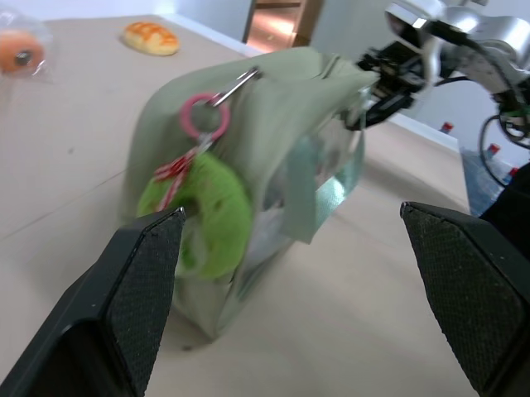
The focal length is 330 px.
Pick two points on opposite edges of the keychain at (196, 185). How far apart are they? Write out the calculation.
Actual size: about 8.4 cm
Opposite edges: (192, 275), (201, 94)
Size in pixels = sqrt((201 - 192)^2 + (275 - 94)^2) = 181 px
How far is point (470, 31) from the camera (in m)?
0.341
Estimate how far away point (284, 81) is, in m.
0.180
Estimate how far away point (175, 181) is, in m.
0.145
